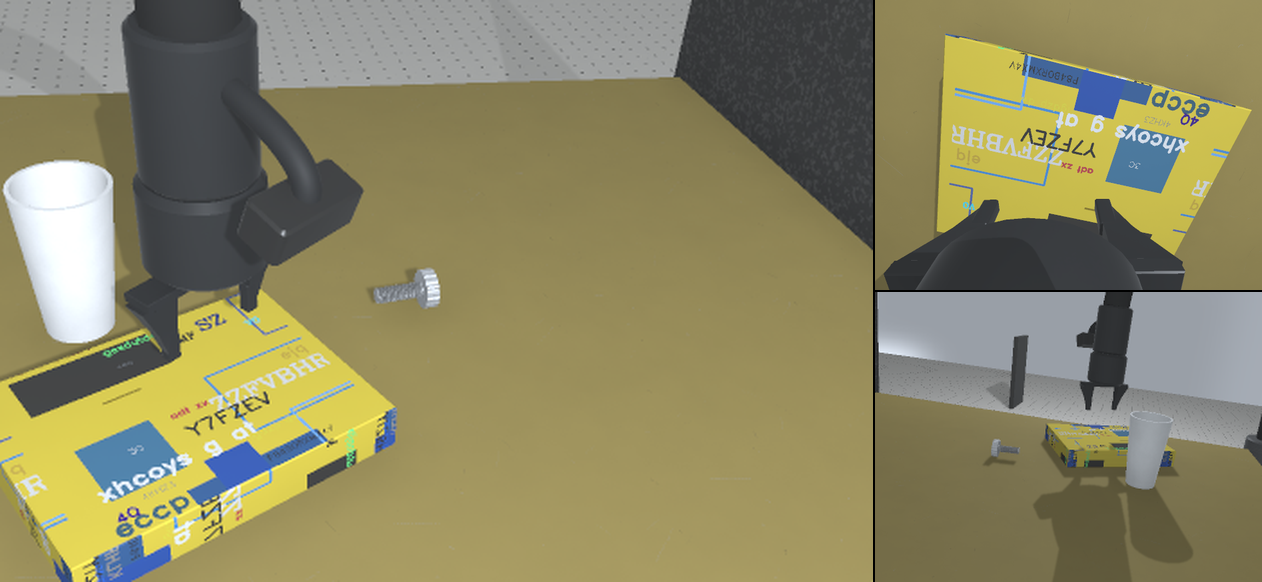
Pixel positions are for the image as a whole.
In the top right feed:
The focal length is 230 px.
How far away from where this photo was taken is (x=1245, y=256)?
0.785 ft

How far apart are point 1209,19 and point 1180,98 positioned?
0.206 feet

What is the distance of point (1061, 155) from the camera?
166mm

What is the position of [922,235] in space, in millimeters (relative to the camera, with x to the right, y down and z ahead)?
(-148, 92, 233)

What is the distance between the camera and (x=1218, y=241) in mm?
233

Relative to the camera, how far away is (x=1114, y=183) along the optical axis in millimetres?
174

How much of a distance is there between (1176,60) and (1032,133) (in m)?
0.118

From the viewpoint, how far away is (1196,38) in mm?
165

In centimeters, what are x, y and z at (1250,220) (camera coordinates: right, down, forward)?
(17.4, 7.1, 22.3)

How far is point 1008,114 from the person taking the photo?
15.5cm

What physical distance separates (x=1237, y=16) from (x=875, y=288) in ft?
1.419

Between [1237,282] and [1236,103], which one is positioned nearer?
[1236,103]

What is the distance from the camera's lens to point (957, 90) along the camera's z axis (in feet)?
0.491

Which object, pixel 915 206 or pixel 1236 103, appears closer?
pixel 1236 103

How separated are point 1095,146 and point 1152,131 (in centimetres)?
4.0

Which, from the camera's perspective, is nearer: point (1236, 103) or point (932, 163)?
point (1236, 103)

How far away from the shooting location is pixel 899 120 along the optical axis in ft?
0.620
